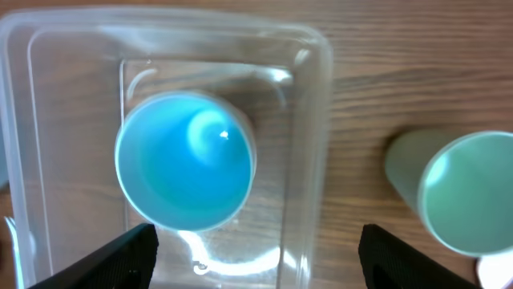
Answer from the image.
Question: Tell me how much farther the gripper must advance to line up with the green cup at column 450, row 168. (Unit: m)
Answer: That'd be 0.124 m.

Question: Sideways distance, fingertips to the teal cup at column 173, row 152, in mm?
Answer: Should be 59 mm to the left.

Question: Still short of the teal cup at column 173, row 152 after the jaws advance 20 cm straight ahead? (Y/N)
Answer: N

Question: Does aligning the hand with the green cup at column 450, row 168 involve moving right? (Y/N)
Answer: Y

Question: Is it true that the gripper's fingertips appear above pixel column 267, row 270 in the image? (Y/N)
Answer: Y.

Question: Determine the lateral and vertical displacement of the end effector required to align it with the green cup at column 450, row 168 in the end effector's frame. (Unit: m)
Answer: Move 0.169 m to the right and 0.041 m down.

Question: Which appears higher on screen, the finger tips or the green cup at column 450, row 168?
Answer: In the picture, the green cup at column 450, row 168 appears higher than the finger tips.

